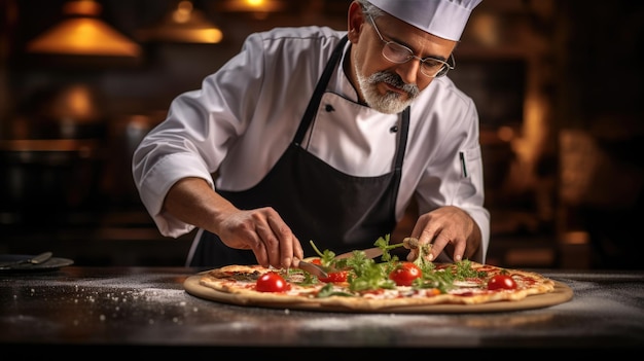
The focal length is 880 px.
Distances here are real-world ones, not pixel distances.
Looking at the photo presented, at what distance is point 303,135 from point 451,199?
52 centimetres

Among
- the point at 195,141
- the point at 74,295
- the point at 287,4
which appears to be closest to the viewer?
the point at 74,295

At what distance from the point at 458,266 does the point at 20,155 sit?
4048mm

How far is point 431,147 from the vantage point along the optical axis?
289cm

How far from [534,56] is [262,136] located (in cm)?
405

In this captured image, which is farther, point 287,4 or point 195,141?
point 287,4

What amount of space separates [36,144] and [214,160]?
4.29 metres

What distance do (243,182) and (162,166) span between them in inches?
17.3

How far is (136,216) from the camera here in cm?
614

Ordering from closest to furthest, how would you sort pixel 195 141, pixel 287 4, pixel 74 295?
pixel 74 295
pixel 195 141
pixel 287 4

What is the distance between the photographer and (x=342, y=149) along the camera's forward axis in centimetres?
282

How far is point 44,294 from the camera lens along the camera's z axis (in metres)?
1.99

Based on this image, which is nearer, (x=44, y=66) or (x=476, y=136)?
(x=476, y=136)

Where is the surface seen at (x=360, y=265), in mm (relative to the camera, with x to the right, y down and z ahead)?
(93, 205, 2117)

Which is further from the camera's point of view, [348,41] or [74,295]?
[348,41]

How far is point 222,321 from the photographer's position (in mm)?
1665

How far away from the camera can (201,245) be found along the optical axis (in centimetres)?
302

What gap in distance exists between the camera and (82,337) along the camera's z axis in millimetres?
1487

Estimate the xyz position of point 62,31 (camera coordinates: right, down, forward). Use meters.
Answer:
(-1.81, -1.04, 6.15)

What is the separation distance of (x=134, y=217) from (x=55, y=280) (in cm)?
392

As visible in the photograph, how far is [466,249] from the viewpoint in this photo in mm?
2762

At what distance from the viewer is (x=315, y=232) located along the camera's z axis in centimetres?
282

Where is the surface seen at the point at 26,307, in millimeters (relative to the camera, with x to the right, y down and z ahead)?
(-608, 260, 1813)
